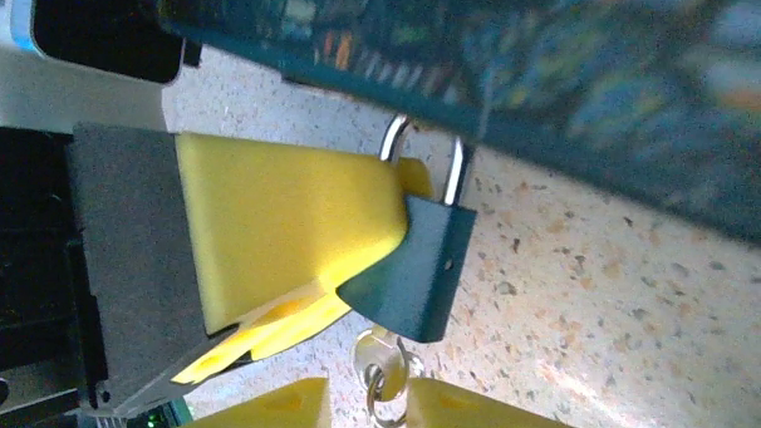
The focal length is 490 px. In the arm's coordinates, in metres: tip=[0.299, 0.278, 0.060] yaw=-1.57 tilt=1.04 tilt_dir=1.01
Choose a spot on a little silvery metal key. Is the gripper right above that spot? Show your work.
Little silvery metal key: pixel (379, 355)
Where the gripper would land: (534, 360)
Offset right in the picture ≈ -0.059 m
Offset up in the picture ≈ -0.010 m
Picture right, in the arm's axes = (cos(yaw), sin(yaw)) = (cos(-1.57), sin(-1.57)) = (0.001, -1.000)
Picture up, in the arm's axes = (-sin(yaw), cos(yaw)) = (1.000, 0.001)
Move = offset right * picture right + offset up * picture up = -0.059 * (0.001, -1.000) + (-0.010) * (1.000, 0.001) = (-0.010, 0.059) m
New position = tip + move = (0.299, 0.278) + (-0.010, 0.059) = (0.289, 0.337) m
Length of the move = sqrt((-0.010)^2 + 0.059^2) = 0.060 m
Lined up (within 0.02 m)? 0.060 >= 0.02, so no
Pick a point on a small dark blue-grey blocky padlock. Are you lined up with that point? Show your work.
Small dark blue-grey blocky padlock: pixel (420, 271)
Where the gripper would land: (534, 360)
Offset right in the picture ≈ 0.004 m
Offset up in the picture ≈ 0.025 m
Picture right, in the arm's axes = (cos(yaw), sin(yaw)) = (cos(-1.57), sin(-1.57)) = (0.001, -1.000)
Picture up, in the arm's axes = (-sin(yaw), cos(yaw)) = (1.000, 0.001)
Move = offset right * picture right + offset up * picture up = 0.004 * (0.001, -1.000) + 0.025 * (1.000, 0.001) = (0.025, -0.004) m
New position = tip + move = (0.299, 0.278) + (0.025, -0.004) = (0.324, 0.274) m
Length of the move = sqrt(0.025^2 + (-0.004)^2) = 0.025 m
Lined up (within 0.02 m)? 0.025 >= 0.02, so no
